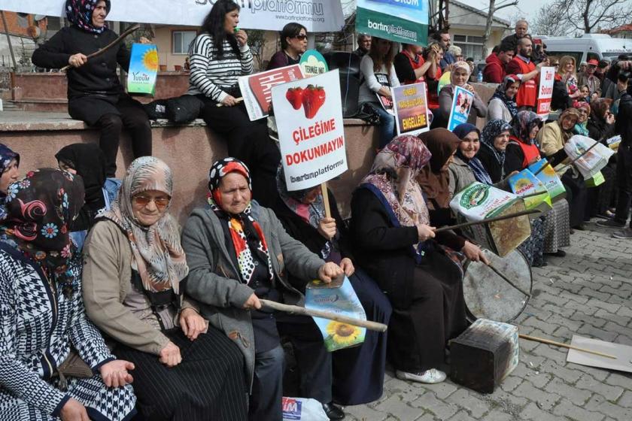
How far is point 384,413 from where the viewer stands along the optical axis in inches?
141

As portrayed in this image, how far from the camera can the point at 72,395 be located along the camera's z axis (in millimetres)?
2506

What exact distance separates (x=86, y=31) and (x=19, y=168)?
3.41ft

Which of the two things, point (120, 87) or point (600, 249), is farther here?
point (600, 249)

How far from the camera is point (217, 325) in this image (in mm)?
3082

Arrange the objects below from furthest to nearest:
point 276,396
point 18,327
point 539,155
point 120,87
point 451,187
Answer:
point 539,155 → point 451,187 → point 120,87 → point 276,396 → point 18,327

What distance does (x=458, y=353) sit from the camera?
12.8ft

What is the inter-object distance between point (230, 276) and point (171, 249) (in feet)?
1.24

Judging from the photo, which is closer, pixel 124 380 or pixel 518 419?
pixel 124 380

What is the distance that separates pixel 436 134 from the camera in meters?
4.78

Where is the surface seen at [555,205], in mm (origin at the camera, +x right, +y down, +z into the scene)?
(2699, -55, 6512)

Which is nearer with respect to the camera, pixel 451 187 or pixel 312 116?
pixel 312 116

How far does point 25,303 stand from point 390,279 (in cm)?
230

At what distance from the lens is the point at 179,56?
80.5 ft

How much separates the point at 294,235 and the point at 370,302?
2.19 ft

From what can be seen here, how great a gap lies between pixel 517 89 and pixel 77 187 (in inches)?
258

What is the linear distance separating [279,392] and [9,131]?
7.35ft

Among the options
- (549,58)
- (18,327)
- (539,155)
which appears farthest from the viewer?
(549,58)

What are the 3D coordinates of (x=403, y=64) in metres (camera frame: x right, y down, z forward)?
(0.97, -1.61, 6.38)

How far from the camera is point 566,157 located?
7.07 m

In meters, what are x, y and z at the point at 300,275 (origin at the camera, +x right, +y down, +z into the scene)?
(-0.09, 0.39, 3.45)

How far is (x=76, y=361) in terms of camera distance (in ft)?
8.41

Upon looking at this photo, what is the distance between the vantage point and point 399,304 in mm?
3930
